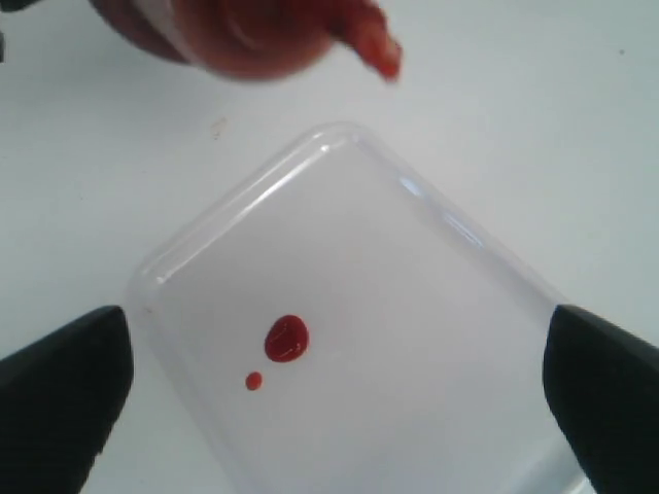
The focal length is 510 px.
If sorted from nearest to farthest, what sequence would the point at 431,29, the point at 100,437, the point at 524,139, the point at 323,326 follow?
the point at 100,437
the point at 323,326
the point at 524,139
the point at 431,29

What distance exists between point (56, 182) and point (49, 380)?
1.187 feet

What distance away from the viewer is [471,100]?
0.355 meters

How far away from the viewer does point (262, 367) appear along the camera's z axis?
300mm

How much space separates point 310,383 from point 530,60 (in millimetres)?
266

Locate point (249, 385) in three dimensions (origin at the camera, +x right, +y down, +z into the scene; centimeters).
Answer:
(-4.6, 9.3, 29.6)

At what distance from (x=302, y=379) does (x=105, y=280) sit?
0.514 feet

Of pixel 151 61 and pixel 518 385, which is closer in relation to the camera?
pixel 518 385

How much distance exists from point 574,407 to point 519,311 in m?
0.209

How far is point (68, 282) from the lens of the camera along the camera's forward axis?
1.161ft

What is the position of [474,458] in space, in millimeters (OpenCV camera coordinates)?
(73, 117, 258)

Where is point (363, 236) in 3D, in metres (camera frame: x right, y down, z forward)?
(0.023, 0.006, 0.324)

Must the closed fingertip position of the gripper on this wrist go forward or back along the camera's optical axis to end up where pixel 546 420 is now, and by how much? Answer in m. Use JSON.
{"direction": "back", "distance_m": 0.024}

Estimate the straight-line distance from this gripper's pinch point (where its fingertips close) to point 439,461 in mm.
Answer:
174

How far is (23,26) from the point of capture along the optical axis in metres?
0.491

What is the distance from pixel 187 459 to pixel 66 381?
23.1 centimetres

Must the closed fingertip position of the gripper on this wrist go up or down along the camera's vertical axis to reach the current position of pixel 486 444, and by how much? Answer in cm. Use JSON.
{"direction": "down", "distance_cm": 7.7}

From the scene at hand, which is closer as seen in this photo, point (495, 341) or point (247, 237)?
point (495, 341)

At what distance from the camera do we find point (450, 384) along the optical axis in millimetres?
275

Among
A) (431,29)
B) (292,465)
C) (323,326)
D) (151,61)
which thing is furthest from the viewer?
(151,61)

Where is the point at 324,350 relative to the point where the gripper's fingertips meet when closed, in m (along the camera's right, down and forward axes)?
(-0.004, 0.039, 0.177)

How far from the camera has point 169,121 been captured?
15.82 inches

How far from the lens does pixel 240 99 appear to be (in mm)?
397

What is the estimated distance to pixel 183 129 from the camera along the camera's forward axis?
1.297 ft

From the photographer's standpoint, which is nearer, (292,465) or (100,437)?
(100,437)

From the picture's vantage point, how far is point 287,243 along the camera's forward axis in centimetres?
33.3

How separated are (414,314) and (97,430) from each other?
230 mm
